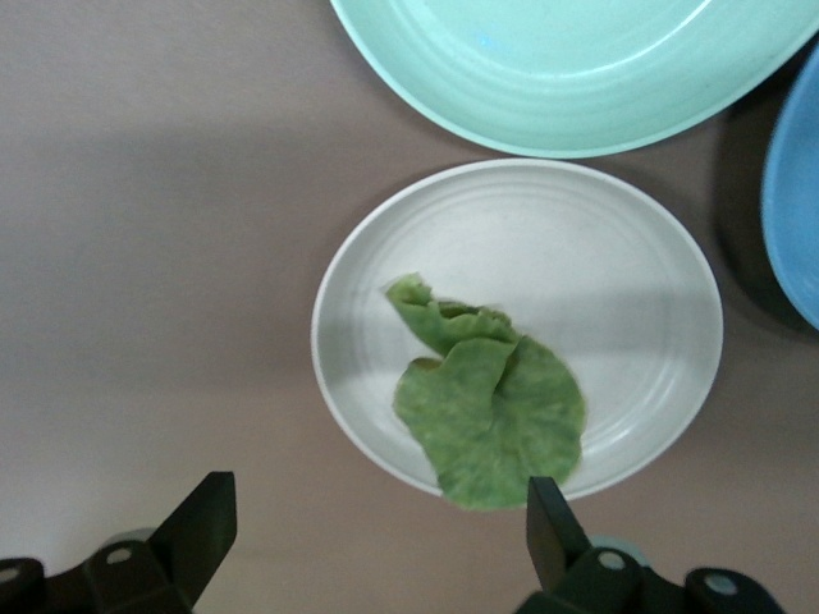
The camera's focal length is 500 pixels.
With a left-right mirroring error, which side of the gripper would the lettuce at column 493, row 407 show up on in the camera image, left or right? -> left
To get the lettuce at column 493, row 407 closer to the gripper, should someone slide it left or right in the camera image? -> left
